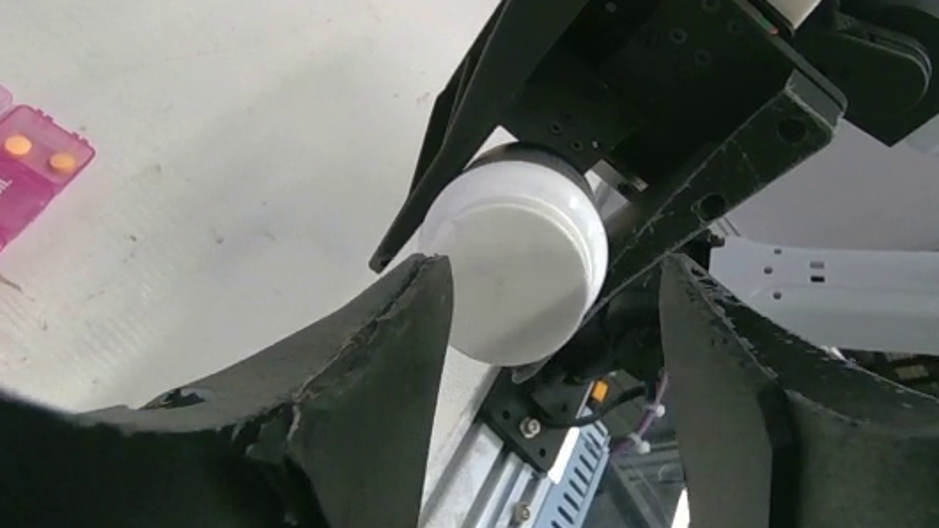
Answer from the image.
Along the approach axis only, how far from the fingertips to the pink organiser at column 32, row 156? (Unit: meters) Format: JSON -> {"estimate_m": 0.128}
Quick one: is the pink organiser at column 32, row 156 leftward of the tool tip? Format: JSON -> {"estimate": true}
